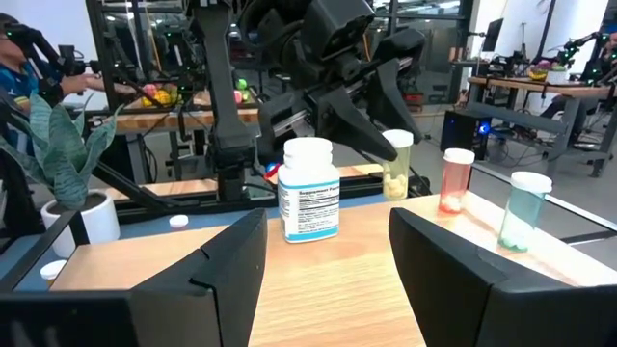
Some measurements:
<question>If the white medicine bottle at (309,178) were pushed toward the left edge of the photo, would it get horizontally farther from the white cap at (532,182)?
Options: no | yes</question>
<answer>yes</answer>
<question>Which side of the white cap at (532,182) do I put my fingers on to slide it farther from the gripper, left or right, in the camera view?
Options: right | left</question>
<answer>left</answer>
